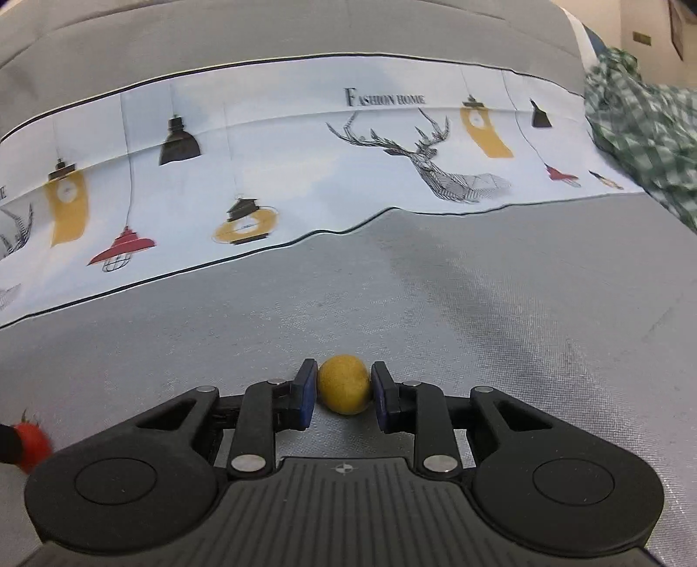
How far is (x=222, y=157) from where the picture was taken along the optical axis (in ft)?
1.186

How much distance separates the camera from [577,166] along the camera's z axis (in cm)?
46.5

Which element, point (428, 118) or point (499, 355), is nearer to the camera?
point (499, 355)

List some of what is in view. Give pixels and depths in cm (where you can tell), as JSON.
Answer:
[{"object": "green checked cloth", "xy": [645, 127]}, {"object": "red tomato", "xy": [31, 441]}, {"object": "grey woven bed cover", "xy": [501, 314], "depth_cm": 19.0}, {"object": "small round yellow-green fruit", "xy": [343, 389], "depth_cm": 12.9}]

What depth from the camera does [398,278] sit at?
0.732ft

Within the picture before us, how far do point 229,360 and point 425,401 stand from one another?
12.2 cm

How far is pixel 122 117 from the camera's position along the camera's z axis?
0.295 meters

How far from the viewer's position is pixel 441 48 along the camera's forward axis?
0.412 metres

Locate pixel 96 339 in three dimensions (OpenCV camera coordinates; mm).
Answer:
(-181, 34, 183)

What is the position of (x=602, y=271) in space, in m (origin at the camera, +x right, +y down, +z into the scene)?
(0.227, -0.019, 0.224)

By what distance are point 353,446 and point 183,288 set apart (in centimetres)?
17.3

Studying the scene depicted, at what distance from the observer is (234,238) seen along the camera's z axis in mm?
274

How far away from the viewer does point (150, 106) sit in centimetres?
31.0

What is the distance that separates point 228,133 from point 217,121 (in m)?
0.024

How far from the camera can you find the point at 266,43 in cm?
33.7

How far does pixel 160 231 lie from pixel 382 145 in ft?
0.963

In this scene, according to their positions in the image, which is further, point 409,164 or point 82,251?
point 409,164

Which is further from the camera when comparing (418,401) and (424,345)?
(424,345)
